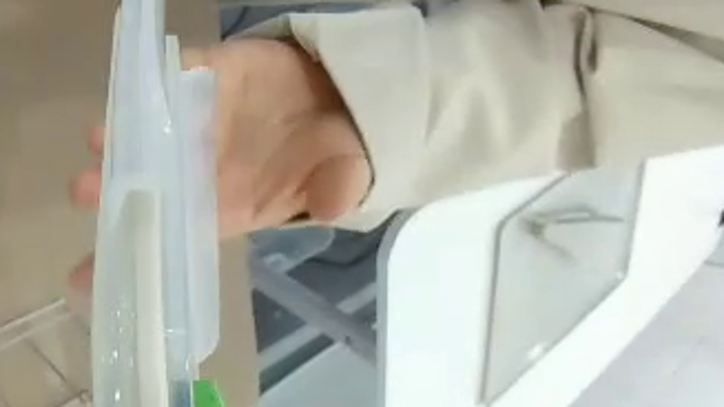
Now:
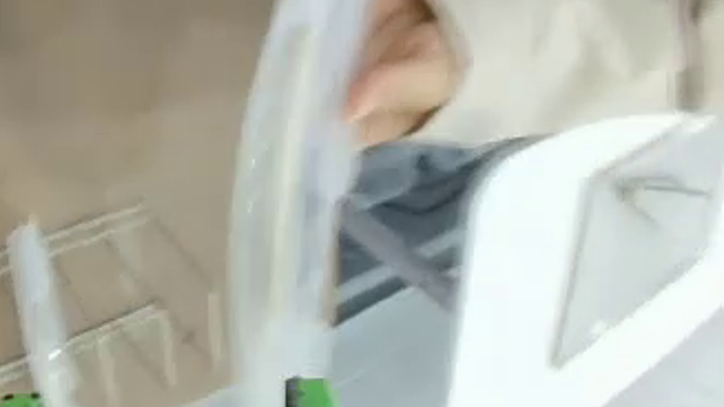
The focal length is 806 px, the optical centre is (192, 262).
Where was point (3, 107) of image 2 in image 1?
out of view
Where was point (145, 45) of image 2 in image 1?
[50, 148]
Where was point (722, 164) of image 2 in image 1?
[631, 187]
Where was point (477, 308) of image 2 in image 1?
[402, 360]
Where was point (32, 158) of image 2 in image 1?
out of view
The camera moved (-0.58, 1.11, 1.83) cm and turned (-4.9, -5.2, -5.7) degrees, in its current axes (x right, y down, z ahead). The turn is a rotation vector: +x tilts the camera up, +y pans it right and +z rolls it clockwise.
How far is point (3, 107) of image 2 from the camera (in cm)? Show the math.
Same point in image 1: out of view, so can't triangulate
Depth by eye ≈ 45.9 cm
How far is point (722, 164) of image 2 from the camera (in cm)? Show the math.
Same point in image 1: (631, 187)
Lens distortion: too large to triangulate
Depth by eye ≈ 99.8 cm
